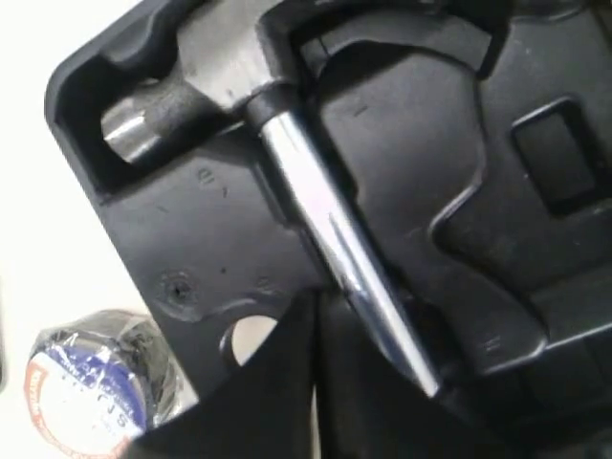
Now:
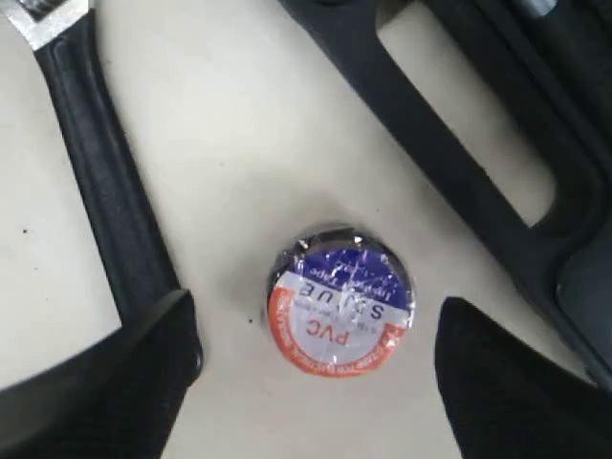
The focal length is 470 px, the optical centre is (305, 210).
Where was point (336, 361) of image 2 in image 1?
[73, 447]
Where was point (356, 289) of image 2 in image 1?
[106, 392]
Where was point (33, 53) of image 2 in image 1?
out of view
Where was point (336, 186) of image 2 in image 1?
hidden
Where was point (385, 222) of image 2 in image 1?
hidden
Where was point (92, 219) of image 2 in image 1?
out of view
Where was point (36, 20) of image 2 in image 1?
out of view
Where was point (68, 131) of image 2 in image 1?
out of view
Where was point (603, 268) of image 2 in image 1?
out of view
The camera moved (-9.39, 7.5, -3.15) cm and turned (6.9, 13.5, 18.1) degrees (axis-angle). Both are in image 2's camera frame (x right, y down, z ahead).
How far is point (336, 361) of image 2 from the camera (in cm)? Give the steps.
Match in image 1: (73, 447)
Lens distortion: small
Without the rotation = (73, 447) rotated by (-6.9, -13.5, -18.1) degrees = (10, 663)
Disparity in x = 10 − 336 = -326 px
Pixels from centre = 10 − 305 = -295 px
Depth = (focal length × move right − pixels from centre × move ahead) ÷ disparity = (470 × (-9.39) − (-295) × (-3.15)) ÷ (-326) = (-4413.3 − 929.25) ÷ (-326) = -5342.55 ÷ (-326) = 16.4 cm
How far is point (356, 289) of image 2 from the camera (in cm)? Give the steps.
Match in image 1: (106, 392)
Lens distortion: small
Without the rotation = (106, 392) rotated by (-6.9, -13.5, -18.1) degrees = (35, 574)
Disparity in x = 35 − 356 = -321 px
Pixels from centre = 35 − 305 = -270 px
Depth = (focal length × move right − pixels from centre × move ahead) ÷ disparity = (470 × (-9.39) − (-270) × (-3.15)) ÷ (-321) = (-4413.3 − 850.5) ÷ (-321) = -5263.8 ÷ (-321) = 16.4 cm
